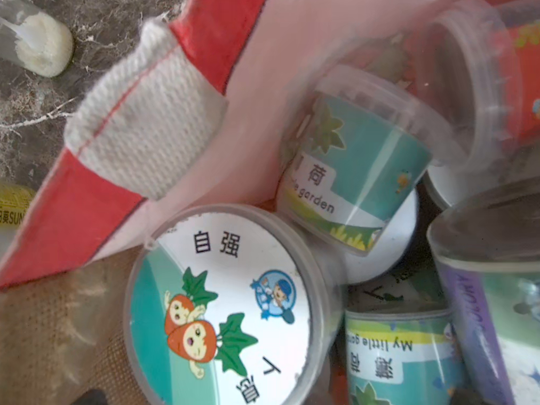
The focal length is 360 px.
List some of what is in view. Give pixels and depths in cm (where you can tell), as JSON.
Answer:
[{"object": "radish-lid jar", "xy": [222, 322], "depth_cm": 13.5}, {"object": "seed jars", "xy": [372, 168], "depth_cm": 15.4}, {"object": "glass shaker", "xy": [1, 23]}]

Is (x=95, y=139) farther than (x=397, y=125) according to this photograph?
No

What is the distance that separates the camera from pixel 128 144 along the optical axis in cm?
10.7

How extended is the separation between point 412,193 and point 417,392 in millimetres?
91

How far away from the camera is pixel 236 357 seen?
132 millimetres

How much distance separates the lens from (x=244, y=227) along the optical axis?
13.5cm

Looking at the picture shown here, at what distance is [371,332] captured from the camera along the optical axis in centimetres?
16.4

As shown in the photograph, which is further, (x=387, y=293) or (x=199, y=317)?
(x=387, y=293)

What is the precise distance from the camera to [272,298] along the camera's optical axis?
0.130m

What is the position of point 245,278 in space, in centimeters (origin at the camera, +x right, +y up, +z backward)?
(-0.9, -2.6, -13.3)

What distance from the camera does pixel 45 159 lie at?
0.432 metres

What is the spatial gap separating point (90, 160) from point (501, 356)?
152 mm

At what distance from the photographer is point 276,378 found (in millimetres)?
127

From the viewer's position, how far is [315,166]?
16.4 centimetres

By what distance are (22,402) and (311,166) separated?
0.131 m

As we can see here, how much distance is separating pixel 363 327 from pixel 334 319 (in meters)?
0.026

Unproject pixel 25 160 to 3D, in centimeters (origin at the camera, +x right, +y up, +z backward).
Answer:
(-29.6, 4.7, -44.2)

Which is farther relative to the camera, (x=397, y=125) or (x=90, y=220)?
(x=397, y=125)
